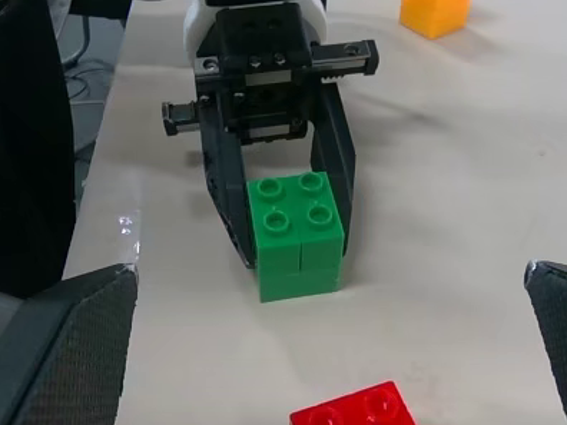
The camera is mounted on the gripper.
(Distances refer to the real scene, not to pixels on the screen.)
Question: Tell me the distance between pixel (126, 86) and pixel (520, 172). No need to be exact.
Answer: about 216 mm

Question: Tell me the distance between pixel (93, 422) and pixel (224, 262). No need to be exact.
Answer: about 156 mm

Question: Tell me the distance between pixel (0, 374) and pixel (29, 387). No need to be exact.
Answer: about 5 mm

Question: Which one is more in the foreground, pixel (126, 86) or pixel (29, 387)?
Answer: pixel (29, 387)

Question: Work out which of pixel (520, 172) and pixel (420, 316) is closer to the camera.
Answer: pixel (420, 316)

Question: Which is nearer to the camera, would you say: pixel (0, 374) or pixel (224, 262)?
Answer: pixel (0, 374)

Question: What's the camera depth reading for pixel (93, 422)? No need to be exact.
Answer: about 77 mm

